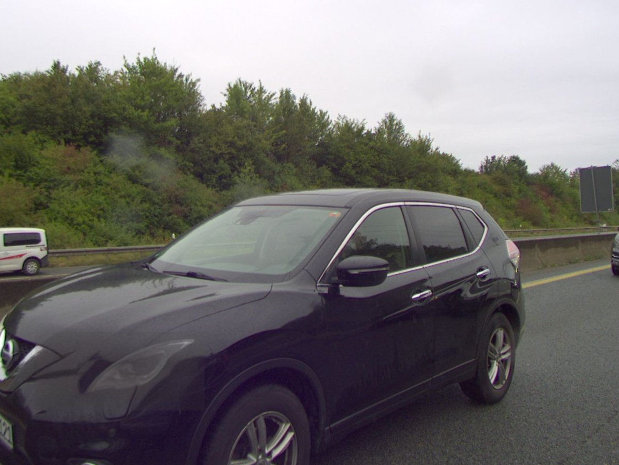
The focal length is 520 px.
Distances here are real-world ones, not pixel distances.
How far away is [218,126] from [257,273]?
38431mm

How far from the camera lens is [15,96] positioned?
3130cm

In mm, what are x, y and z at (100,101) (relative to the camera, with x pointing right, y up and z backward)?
(-13717, 8303, -32414)

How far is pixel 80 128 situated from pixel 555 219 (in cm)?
7037

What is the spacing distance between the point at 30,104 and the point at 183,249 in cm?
3201

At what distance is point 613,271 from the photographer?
15.0 meters

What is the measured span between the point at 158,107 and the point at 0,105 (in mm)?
11040

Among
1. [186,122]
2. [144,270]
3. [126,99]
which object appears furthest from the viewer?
[186,122]

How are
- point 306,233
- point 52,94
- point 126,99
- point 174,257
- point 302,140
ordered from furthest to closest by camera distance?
point 302,140 → point 126,99 → point 52,94 → point 306,233 → point 174,257

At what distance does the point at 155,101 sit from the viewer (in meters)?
38.7

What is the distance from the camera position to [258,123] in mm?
47036

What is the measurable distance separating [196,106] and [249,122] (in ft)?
15.9

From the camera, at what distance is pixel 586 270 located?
1509cm

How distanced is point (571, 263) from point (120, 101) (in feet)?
93.0

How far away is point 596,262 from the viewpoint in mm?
17308

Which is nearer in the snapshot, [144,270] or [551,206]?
[144,270]

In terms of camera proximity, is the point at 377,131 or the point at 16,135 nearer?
the point at 16,135

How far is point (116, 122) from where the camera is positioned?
34.2 m

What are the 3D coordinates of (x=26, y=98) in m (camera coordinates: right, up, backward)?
(-17.74, 8.07, -30.25)

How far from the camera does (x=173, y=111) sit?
42379mm

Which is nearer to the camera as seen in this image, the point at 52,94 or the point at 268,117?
the point at 52,94

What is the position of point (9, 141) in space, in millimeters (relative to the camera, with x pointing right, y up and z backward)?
(-17081, 4944, -27380)

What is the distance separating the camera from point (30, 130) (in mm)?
30251
